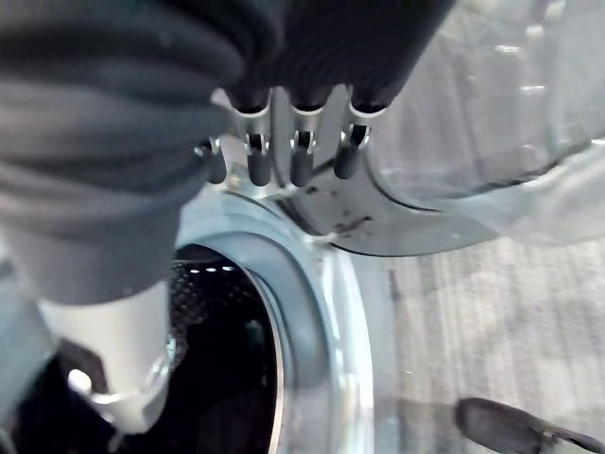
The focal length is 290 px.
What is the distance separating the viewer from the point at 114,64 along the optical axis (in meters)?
0.042

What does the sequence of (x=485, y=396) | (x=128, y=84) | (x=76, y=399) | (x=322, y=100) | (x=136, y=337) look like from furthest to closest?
(x=485, y=396) → (x=76, y=399) → (x=322, y=100) → (x=136, y=337) → (x=128, y=84)

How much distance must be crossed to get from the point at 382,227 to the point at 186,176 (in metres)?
0.321

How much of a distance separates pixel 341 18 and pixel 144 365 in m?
0.092

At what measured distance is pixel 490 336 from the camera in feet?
2.089

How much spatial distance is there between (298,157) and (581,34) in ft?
0.542

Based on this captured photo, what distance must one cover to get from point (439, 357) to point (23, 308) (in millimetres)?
711

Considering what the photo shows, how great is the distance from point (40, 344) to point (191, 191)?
5.46 inches

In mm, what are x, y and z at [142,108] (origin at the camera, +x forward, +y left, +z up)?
(47, 24, 21)

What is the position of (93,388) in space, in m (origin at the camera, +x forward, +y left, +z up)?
(0.077, 0.053, -0.037)

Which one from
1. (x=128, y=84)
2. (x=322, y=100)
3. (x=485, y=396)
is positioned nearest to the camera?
(x=128, y=84)

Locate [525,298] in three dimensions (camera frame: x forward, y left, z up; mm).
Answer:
(647, -499, -119)

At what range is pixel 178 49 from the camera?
1.77 inches

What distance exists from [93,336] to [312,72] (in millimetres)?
79

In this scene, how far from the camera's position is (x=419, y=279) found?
727 millimetres

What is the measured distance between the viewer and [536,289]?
25.44 inches

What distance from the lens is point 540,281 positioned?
0.651 meters

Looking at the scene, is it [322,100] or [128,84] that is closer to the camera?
[128,84]

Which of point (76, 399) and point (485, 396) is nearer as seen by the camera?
point (76, 399)

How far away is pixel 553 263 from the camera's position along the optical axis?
658 millimetres

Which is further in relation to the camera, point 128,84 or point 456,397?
point 456,397

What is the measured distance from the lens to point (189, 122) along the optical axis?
5.4cm

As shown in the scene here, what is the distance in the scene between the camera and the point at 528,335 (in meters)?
0.618
